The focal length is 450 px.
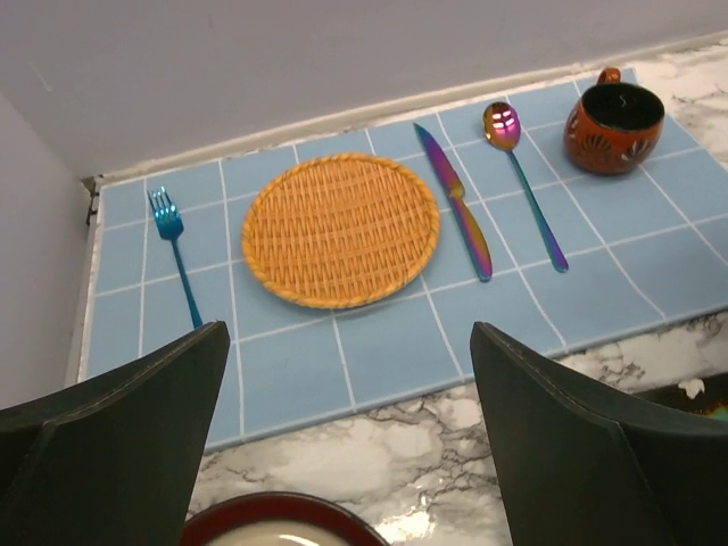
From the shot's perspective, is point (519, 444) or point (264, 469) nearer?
point (519, 444)

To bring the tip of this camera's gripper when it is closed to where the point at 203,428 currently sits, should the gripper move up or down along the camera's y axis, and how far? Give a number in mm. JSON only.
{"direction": "down", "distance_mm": 25}

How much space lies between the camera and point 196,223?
44.4 cm

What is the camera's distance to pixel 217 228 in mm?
438

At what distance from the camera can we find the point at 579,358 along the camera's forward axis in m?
0.336

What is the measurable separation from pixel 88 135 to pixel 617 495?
57.3 cm

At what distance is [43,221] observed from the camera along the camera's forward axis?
43.0 centimetres

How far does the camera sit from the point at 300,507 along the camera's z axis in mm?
279

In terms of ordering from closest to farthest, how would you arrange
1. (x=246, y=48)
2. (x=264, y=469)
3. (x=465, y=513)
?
(x=465, y=513), (x=264, y=469), (x=246, y=48)

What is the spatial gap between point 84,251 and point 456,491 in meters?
0.441

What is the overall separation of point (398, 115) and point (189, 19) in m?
0.235

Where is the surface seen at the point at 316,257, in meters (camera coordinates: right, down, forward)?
(-0.045, -0.018, 0.396)

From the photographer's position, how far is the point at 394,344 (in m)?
0.353

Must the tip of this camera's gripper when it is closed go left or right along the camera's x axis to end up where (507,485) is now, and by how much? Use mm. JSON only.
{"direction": "right", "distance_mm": 42}

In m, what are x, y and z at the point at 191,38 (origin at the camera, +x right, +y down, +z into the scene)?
(-0.170, -0.233, 0.427)

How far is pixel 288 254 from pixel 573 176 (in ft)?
0.942

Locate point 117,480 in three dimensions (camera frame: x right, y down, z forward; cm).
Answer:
(-4.8, 3.9, 8.6)

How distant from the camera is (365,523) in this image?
0.269 metres

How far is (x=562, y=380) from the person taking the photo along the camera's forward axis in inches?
3.65

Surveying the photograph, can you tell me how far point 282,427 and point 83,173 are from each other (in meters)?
0.406

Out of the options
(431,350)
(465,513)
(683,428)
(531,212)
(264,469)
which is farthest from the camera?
(531,212)

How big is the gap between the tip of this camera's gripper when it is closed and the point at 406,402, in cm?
19.8

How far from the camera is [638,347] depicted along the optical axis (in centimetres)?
33.6

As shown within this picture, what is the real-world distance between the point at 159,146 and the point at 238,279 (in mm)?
229

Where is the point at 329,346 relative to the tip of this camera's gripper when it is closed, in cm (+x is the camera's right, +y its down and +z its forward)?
(-2.4, 3.6, 20.8)

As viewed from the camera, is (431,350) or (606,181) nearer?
(431,350)

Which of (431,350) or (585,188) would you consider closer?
(431,350)
